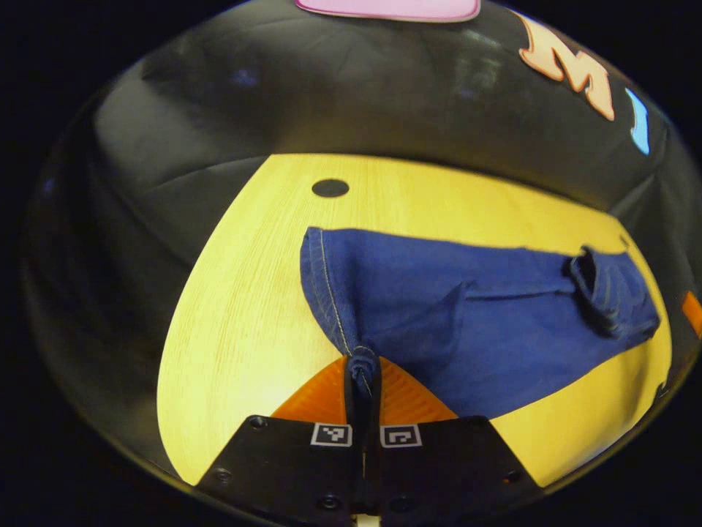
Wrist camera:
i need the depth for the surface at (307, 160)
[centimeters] 35.7
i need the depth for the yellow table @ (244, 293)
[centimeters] 19.8
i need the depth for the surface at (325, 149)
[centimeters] 35.4
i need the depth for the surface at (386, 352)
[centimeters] 16.2
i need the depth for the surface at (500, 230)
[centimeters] 28.2
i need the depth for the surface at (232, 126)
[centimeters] 28.7
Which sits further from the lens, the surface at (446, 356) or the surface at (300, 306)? surface at (300, 306)
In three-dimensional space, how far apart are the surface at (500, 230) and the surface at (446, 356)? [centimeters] 23.0
